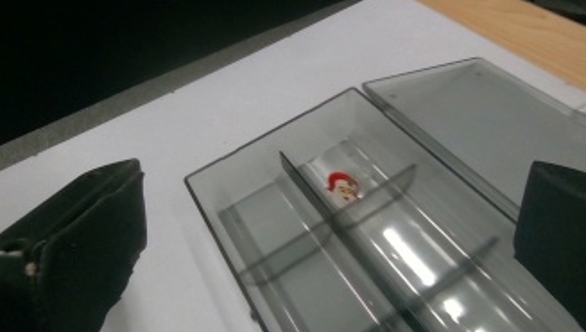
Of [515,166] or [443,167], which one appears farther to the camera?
[515,166]

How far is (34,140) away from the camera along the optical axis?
1.210 meters

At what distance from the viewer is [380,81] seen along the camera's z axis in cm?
26.1

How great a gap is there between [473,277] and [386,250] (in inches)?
1.85

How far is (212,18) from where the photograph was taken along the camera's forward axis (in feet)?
4.144

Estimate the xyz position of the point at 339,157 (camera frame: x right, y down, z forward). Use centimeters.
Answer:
(3.2, -0.6, 27.3)

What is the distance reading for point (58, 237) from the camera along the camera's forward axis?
0.191 ft

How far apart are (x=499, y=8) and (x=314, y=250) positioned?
0.331 metres

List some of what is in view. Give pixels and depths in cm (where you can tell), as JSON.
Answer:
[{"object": "organiser box", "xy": [413, 243], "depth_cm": 22.5}, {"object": "small bead", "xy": [343, 183], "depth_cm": 24.3}, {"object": "smoky clear-plastic divided box", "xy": [375, 235]}]

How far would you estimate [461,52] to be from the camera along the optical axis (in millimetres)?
327

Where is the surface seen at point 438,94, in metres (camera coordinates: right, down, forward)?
(0.109, -0.054, 0.293)

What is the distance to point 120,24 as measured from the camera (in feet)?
3.681

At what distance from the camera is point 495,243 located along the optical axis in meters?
0.199

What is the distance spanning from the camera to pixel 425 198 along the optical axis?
0.238 metres

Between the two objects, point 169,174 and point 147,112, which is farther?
point 147,112

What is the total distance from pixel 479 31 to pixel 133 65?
1.113 metres

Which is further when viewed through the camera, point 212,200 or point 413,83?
point 413,83

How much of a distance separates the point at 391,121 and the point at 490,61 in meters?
0.138
